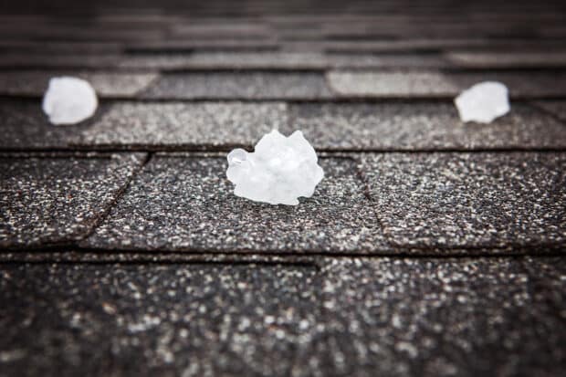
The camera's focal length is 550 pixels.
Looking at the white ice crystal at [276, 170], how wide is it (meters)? 0.050 meters
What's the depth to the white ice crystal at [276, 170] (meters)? 0.296 meters
